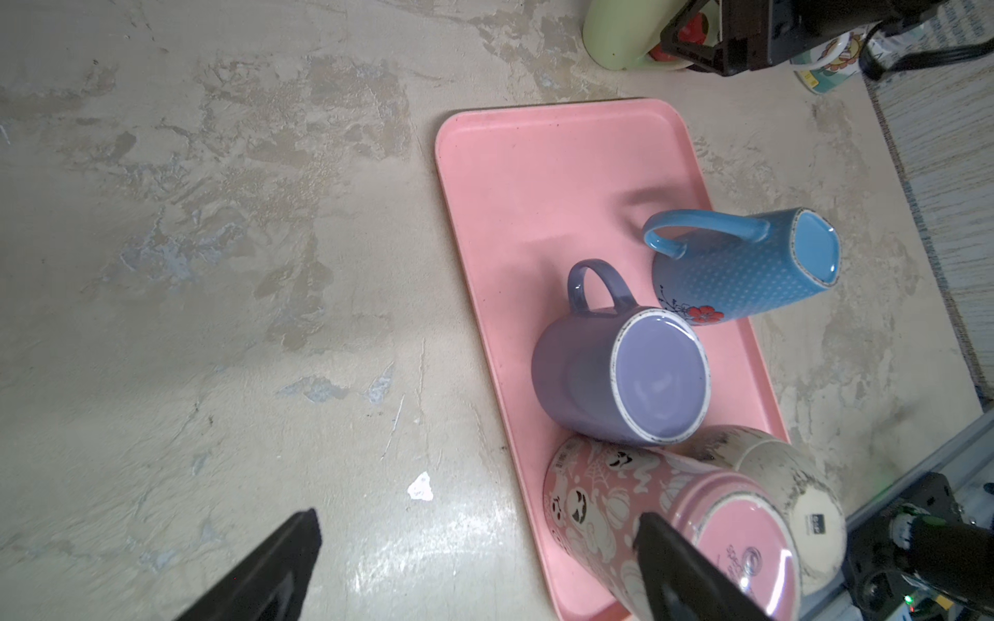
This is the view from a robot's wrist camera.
Bucketing x into two bins where bin 0 is the right half, which does the blue mug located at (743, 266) fall in, column 0 or column 1?
(A) column 0
(B) column 1
Answer: (A)
Should an alarm that triggers when the blue mug is left of the gripper in the camera view stay silent?
(A) no
(B) yes
Answer: (B)
